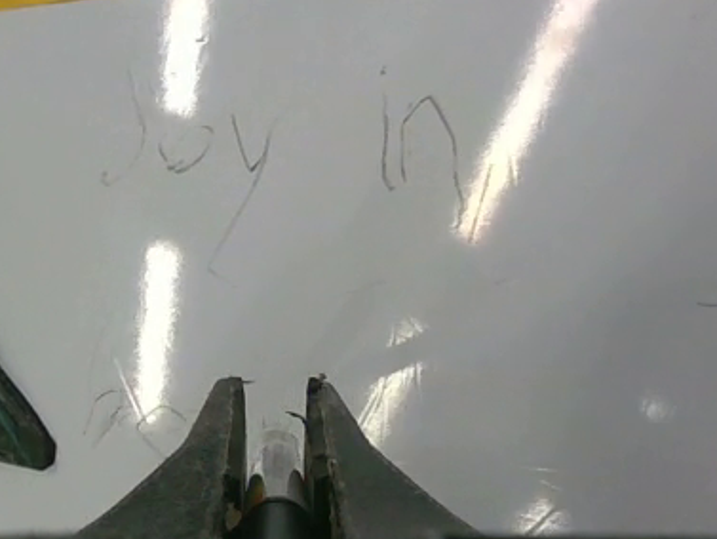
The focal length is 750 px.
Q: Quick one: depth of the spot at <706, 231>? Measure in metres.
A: approximately 0.216 m
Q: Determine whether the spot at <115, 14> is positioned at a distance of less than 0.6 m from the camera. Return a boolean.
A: true
